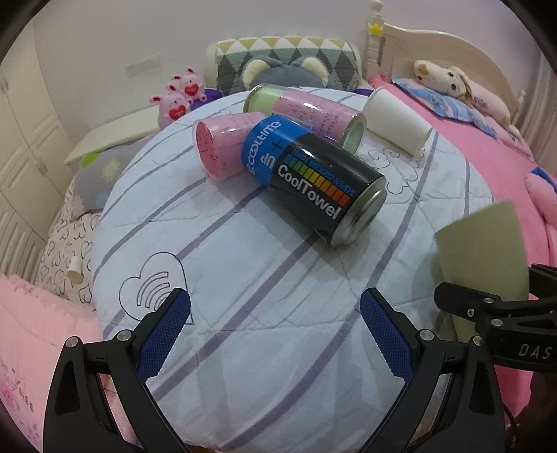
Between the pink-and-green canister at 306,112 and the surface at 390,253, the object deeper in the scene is the pink-and-green canister at 306,112.
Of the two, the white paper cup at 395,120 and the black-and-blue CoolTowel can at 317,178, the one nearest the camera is the black-and-blue CoolTowel can.
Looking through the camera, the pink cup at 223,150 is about 6 inches away.
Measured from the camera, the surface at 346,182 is 5 inches away.
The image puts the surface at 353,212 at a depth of 5 inches.
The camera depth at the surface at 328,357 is 4 inches.
